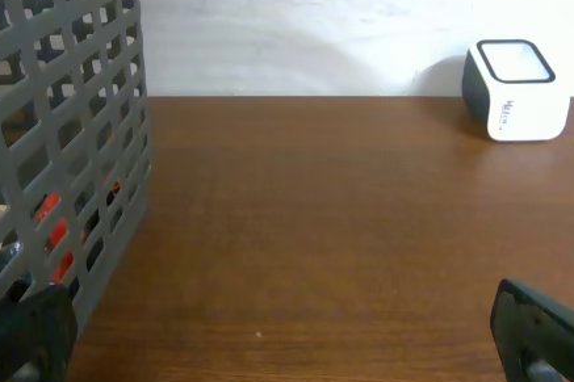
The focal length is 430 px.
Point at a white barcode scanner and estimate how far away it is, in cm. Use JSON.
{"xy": [516, 100], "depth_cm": 47.2}
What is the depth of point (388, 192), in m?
0.419
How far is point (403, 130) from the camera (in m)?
0.526
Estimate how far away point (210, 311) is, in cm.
30.0
